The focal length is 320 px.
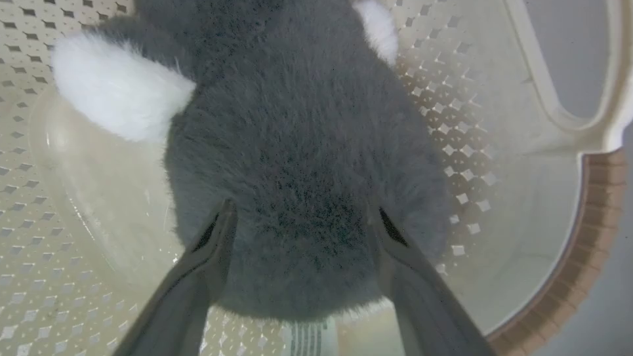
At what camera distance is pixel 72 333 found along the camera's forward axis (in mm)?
153

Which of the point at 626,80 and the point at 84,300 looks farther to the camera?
the point at 84,300

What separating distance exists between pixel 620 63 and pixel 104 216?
0.271 m

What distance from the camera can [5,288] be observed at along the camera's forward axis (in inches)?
6.36

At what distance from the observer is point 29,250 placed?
7.35 inches

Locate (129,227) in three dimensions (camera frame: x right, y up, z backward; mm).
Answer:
(-133, -34, -218)

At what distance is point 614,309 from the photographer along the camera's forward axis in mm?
294

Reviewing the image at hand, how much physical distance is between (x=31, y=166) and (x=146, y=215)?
0.080m

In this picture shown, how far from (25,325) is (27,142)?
0.119 meters

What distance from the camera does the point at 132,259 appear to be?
21.5cm

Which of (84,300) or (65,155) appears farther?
(65,155)

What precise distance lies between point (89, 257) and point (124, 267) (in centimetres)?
2.4

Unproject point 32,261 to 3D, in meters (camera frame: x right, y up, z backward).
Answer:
(-0.177, -0.051, -0.184)

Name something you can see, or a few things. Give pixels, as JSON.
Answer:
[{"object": "small printed label", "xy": [309, 353]}]

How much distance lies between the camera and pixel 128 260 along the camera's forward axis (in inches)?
8.43

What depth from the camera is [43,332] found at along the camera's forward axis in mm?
149

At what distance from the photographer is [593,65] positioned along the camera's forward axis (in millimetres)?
296

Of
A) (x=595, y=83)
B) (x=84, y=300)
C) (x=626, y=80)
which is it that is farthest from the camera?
(x=595, y=83)
